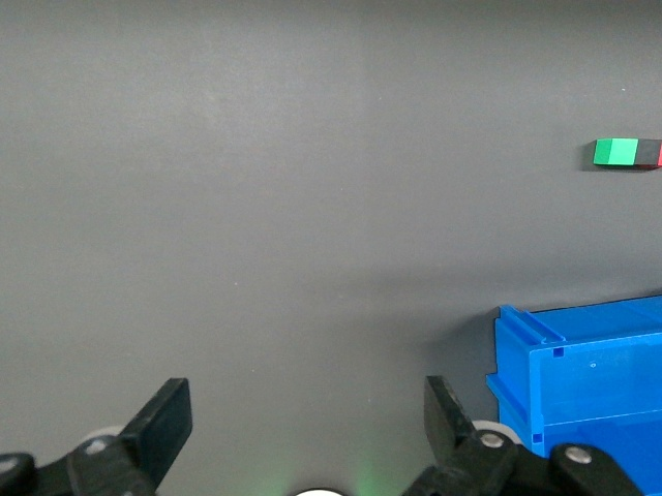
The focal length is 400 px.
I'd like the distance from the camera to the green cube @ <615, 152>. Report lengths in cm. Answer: 54.3
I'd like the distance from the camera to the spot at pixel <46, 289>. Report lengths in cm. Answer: 60.1
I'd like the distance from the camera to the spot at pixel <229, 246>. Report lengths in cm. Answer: 59.3
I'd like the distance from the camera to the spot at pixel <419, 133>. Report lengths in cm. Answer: 56.4
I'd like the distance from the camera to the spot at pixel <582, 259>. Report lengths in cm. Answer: 60.6
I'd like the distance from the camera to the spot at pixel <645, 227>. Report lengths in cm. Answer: 59.8
